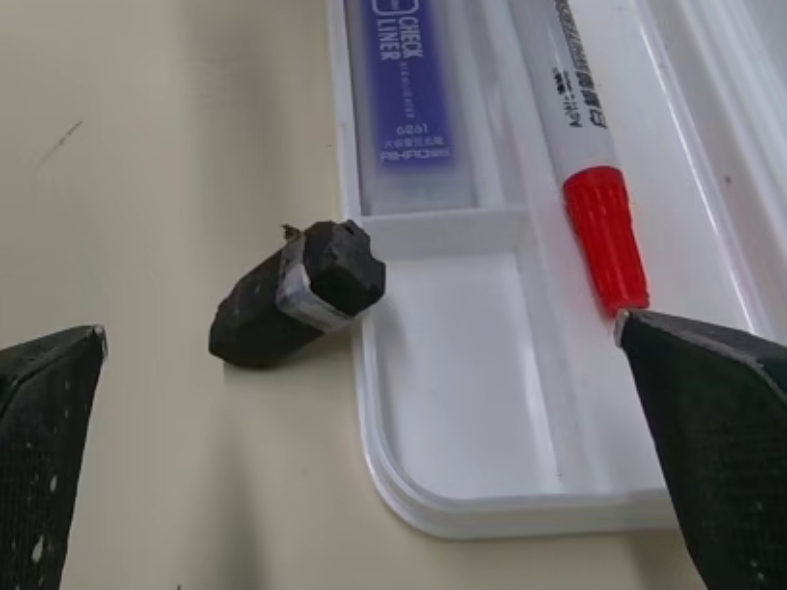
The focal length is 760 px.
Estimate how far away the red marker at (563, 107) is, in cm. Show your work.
Physical size ≈ 1.4 cm
Edges: (540, 115), (597, 98)
Size in pixels = √((597 - 540)² + (115 - 98)²) = 59 px
Distance from the camera = focal length × physical size / size in pixels = 760 × 1.4 / 59 = 18.0 cm
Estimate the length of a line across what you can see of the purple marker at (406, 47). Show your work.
Physical size ≈ 2.3 cm
Edges: (349, 52), (445, 44)
Size in pixels = √((445 - 349)² + (52 - 44)²) = 96 px
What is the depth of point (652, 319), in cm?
9.9
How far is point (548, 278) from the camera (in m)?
0.175
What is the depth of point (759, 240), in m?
0.171
